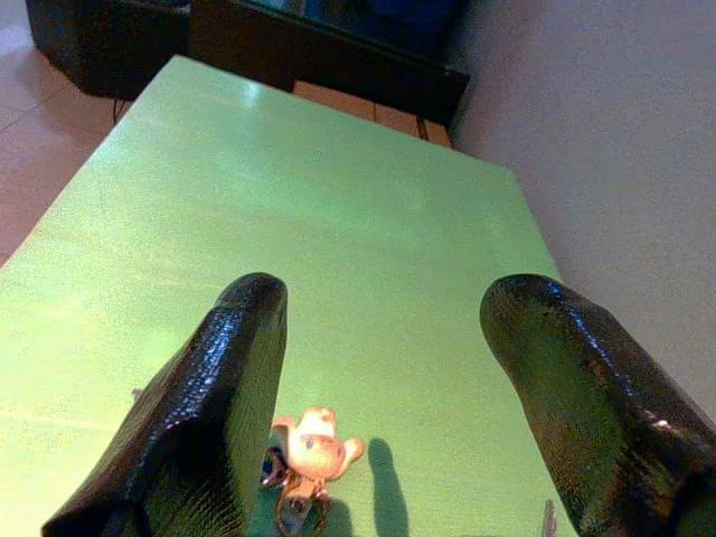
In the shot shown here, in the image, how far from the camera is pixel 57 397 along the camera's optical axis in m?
0.21

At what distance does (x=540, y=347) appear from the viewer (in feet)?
0.27

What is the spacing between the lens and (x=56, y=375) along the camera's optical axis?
0.699ft

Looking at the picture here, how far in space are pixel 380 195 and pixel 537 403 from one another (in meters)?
0.36

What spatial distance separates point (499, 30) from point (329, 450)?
819mm

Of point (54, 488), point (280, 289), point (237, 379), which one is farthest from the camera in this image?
point (54, 488)

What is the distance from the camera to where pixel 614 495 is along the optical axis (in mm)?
63

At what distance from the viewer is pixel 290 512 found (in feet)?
0.65

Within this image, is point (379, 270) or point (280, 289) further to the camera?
point (379, 270)

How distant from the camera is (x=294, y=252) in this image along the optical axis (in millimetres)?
333

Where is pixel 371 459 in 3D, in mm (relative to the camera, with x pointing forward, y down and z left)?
(235, 101, -7)

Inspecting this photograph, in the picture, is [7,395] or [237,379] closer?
[237,379]

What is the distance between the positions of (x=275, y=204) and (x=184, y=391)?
317mm

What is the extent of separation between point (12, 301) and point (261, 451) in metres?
0.22

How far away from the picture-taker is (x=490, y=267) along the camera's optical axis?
0.41 metres

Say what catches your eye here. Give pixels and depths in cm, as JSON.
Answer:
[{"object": "small pale keychain charm", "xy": [316, 442], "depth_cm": 21.4}]

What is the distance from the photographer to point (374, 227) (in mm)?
390

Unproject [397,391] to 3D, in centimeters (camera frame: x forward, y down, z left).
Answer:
(27.2, 7.6, -2.4)
